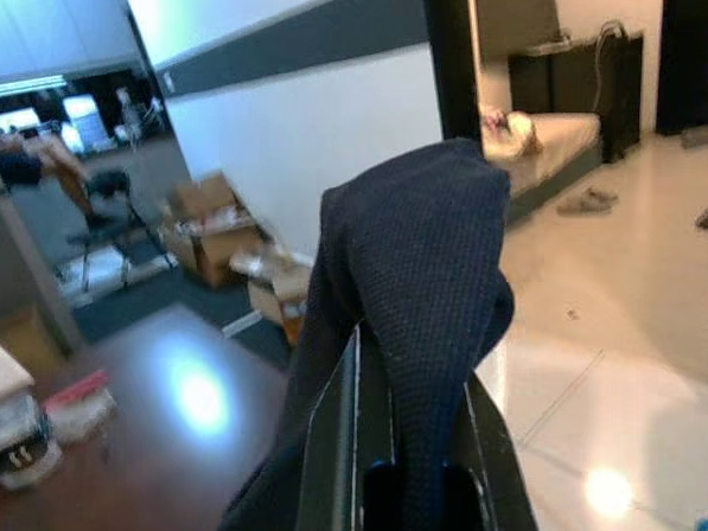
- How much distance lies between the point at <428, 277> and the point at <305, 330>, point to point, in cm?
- The vector from the point at <428, 277> to the point at <305, 330> has a length of 6.3 cm.
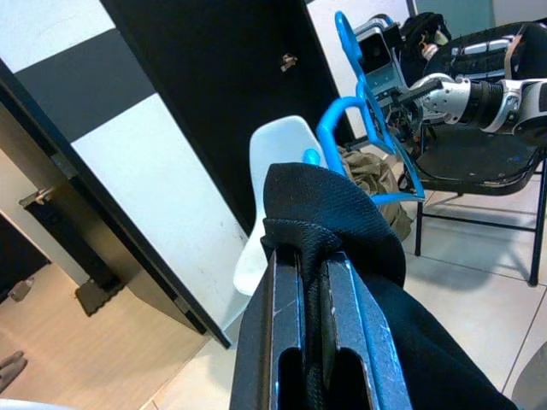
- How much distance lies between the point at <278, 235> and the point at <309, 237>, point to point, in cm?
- The vector from the point at <278, 235> to the point at <309, 237> has a length of 1.0 cm.
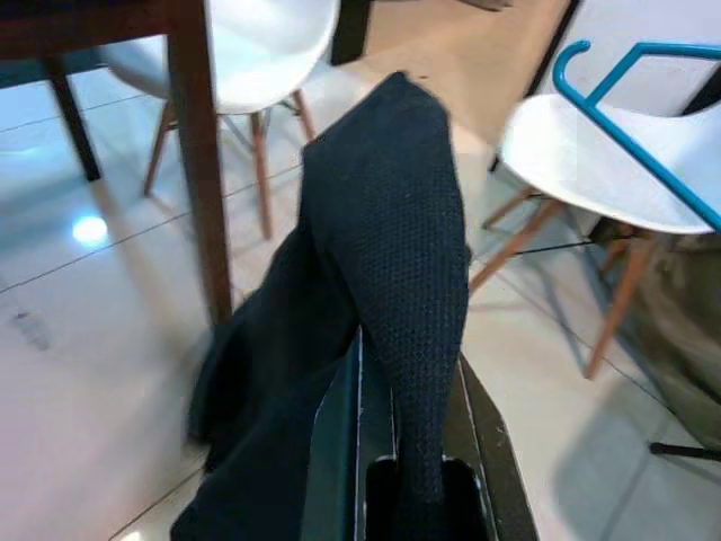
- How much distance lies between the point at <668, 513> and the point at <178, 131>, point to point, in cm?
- The vector from the point at <668, 513> to the point at <178, 131> has a length of 108.7 cm.
